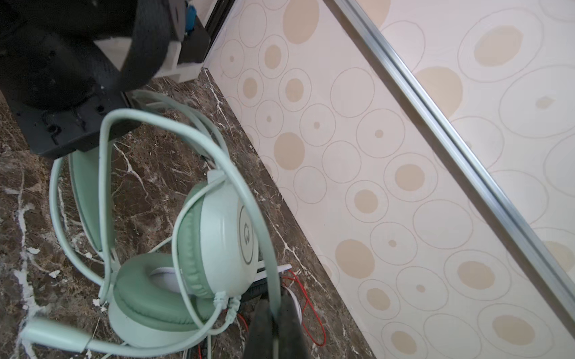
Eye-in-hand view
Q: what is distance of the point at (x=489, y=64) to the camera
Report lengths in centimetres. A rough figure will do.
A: 42 centimetres
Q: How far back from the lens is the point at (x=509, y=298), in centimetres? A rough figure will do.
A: 47 centimetres
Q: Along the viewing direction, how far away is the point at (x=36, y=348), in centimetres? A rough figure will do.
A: 24 centimetres
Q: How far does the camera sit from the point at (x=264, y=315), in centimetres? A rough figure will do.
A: 8 centimetres
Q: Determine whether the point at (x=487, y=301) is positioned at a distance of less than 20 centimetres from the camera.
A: no
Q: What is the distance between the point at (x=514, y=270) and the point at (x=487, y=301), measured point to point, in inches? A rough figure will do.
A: 3 inches
